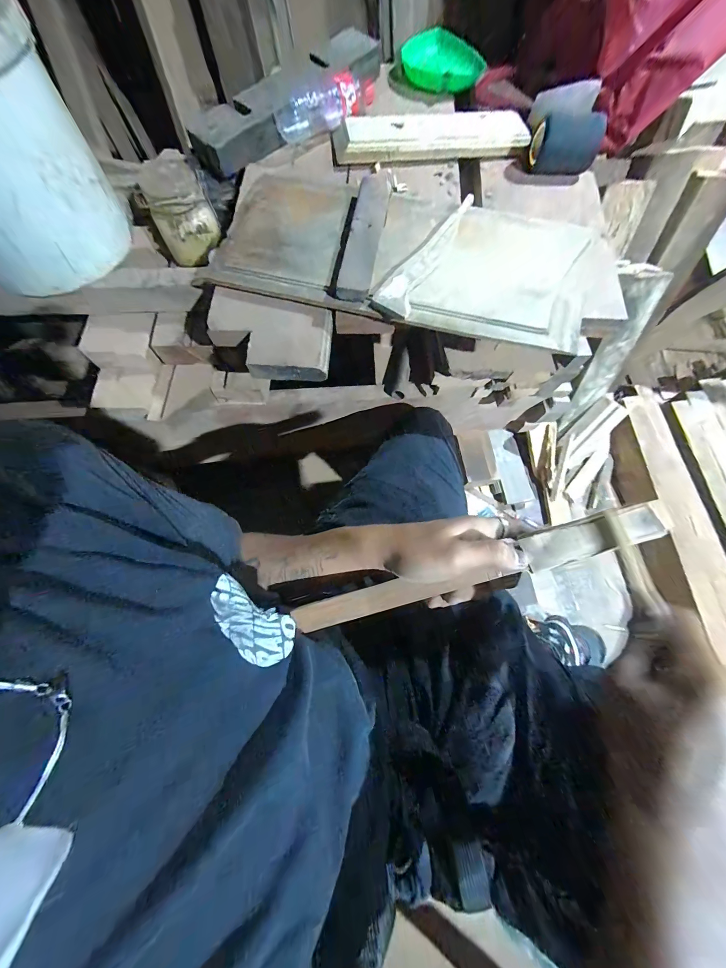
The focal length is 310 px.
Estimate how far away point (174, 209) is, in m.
0.55
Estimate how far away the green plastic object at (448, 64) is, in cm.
66.7
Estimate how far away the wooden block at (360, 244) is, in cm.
48.0
